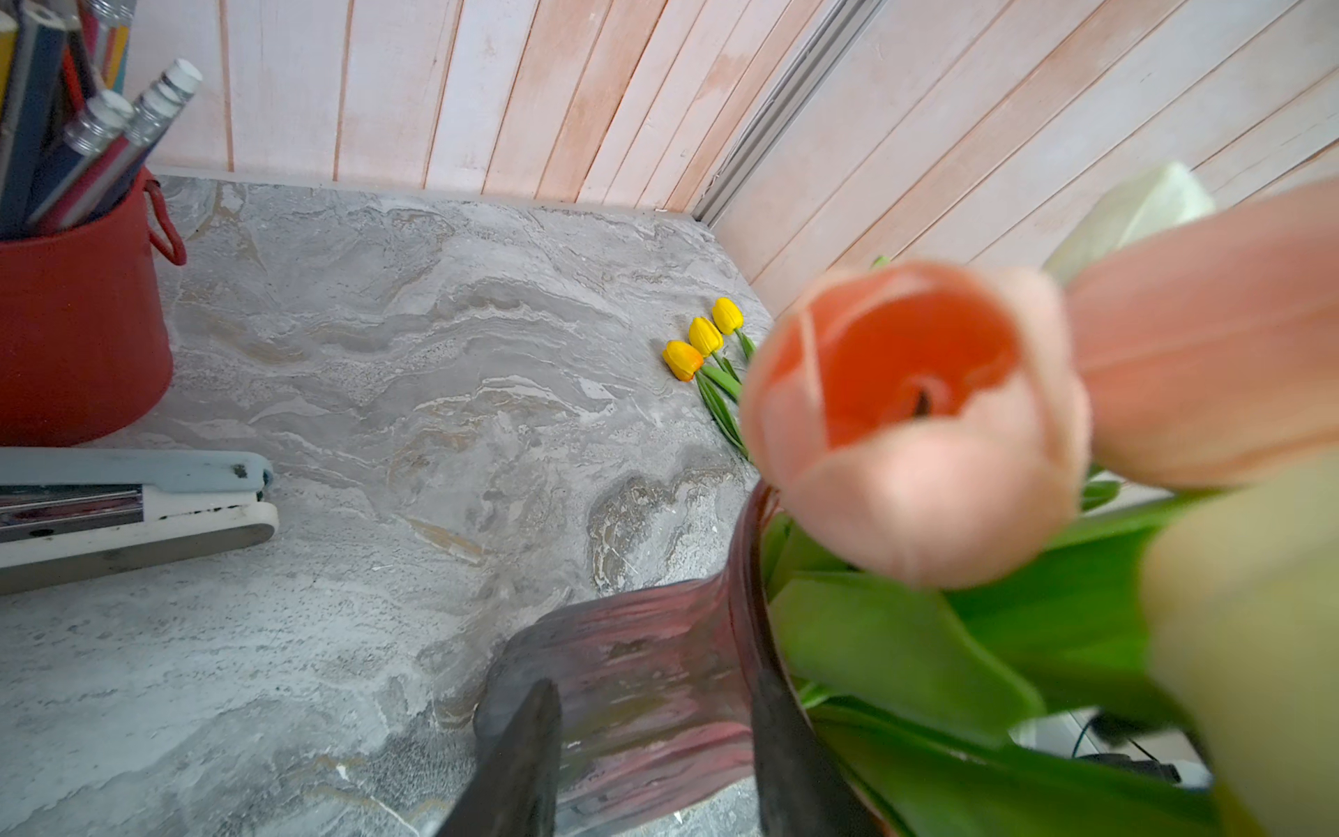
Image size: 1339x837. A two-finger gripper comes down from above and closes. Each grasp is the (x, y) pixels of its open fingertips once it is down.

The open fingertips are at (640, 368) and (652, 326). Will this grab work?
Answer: No

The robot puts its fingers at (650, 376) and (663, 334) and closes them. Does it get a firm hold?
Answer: No

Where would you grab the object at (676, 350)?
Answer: [[655, 347], [698, 378]]

